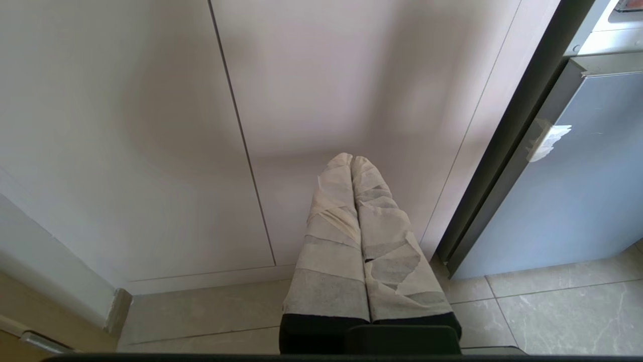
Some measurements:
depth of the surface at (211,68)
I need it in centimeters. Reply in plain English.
The z-distance from the camera to the surface at (211,68) is 50.2 centimeters.
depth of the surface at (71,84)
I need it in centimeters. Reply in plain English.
The z-distance from the camera to the surface at (71,84) is 49.0 centimeters.
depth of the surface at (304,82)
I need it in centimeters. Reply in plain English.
The z-distance from the camera to the surface at (304,82) is 54.4 centimeters.
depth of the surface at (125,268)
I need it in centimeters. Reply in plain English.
The z-distance from the camera to the surface at (125,268) is 91.8 centimeters.
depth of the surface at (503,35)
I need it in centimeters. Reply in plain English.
The z-distance from the camera to the surface at (503,35) is 53.1 centimeters.
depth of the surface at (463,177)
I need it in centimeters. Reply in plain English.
The z-distance from the camera to the surface at (463,177) is 81.4 centimeters.
